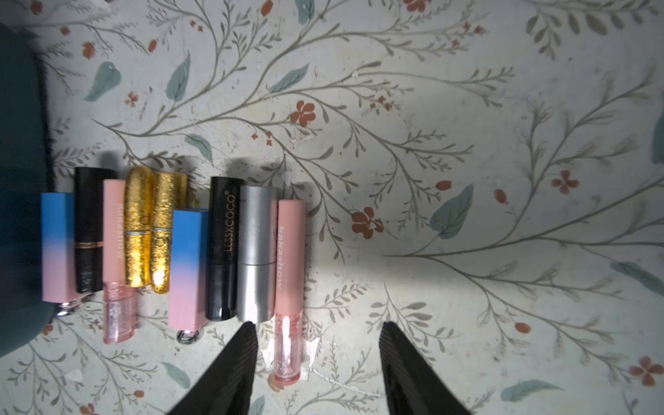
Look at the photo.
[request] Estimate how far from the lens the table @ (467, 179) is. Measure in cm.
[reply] Around 13.7 cm.
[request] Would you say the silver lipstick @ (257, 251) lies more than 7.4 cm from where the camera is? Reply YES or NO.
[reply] YES.
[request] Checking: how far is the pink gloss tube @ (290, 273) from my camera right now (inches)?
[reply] Around 5.5 in.
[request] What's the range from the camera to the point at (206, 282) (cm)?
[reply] Around 14.4 cm.
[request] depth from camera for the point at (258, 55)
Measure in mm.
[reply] Around 153 mm.
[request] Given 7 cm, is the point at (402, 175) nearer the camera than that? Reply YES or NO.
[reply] NO.
